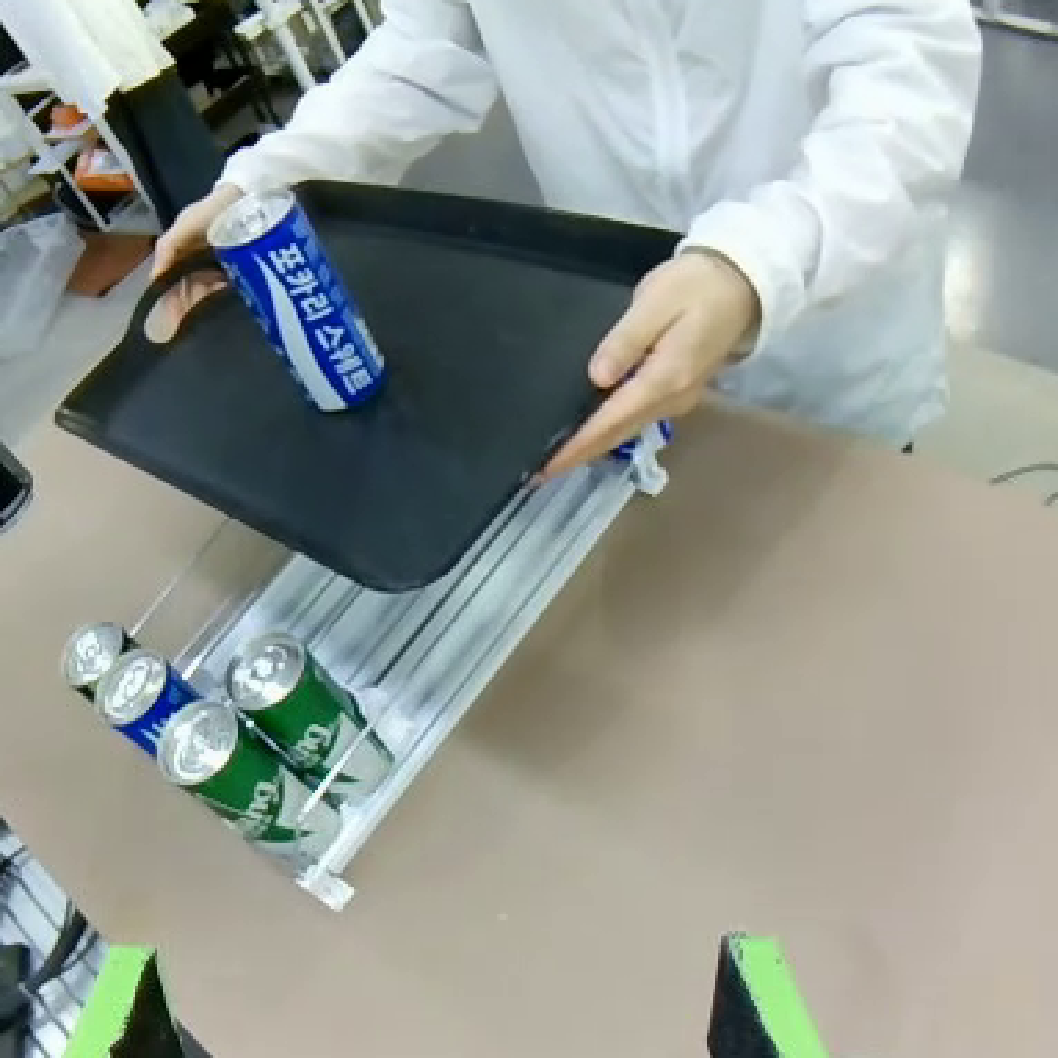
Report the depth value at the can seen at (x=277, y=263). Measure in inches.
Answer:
20.4 in or so.
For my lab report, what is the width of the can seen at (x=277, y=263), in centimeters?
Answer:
Around 5.2 cm, I'd say.
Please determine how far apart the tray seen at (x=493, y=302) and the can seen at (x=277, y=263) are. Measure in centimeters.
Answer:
Roughly 15.5 cm.
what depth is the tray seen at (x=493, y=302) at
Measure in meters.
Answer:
It's roughly 0.615 m from the lens.
